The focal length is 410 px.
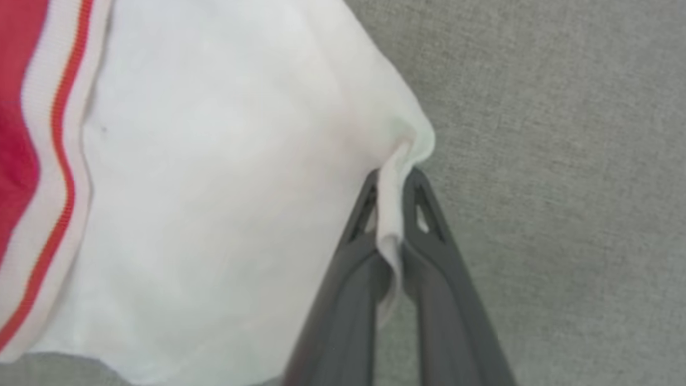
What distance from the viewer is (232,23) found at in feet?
0.401

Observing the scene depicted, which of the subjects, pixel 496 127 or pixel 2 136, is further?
pixel 496 127

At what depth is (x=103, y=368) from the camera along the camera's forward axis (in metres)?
0.141

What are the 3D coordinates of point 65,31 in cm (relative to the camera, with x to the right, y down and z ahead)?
(-7.8, -4.6, 11.8)

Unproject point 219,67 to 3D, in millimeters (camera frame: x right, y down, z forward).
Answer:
(-37, -38, 124)

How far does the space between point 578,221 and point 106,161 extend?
0.169 metres

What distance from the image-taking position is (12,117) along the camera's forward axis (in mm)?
121

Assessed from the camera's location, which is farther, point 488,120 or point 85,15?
point 488,120

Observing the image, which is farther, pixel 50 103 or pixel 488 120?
pixel 488 120

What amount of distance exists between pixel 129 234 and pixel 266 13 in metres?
0.078

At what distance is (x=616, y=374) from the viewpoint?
16.6cm

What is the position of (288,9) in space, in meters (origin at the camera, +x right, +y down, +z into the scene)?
(-0.016, -0.056, 0.121)

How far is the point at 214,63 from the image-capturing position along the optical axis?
124mm

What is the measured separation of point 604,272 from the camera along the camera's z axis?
0.159m

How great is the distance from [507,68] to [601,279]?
0.097 metres

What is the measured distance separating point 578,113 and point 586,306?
0.263 feet

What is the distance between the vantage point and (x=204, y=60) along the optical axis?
0.124m

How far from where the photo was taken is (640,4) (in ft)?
0.492

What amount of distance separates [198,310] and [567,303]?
13.8 cm

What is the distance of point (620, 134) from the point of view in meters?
0.154
